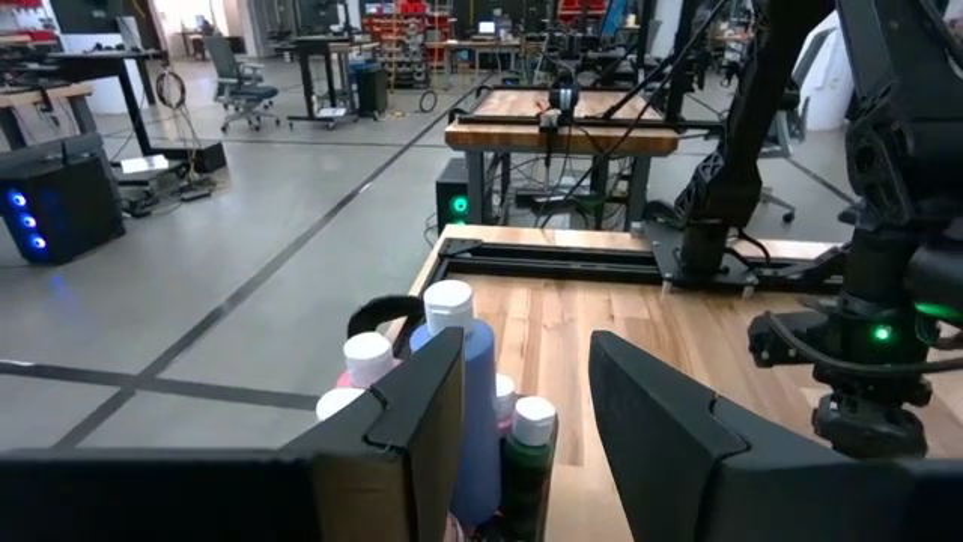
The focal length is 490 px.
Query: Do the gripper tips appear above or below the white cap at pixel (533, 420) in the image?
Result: Above.
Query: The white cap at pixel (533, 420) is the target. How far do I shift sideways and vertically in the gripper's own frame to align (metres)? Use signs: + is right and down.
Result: (+0.021, +0.144)
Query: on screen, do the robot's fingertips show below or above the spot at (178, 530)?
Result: Above.
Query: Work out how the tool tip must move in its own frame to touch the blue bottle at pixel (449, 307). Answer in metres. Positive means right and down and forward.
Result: (-0.030, +0.053, +0.149)
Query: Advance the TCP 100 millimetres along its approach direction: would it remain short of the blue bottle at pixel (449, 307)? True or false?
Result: True.
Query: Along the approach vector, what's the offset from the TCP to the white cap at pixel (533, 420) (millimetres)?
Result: 173
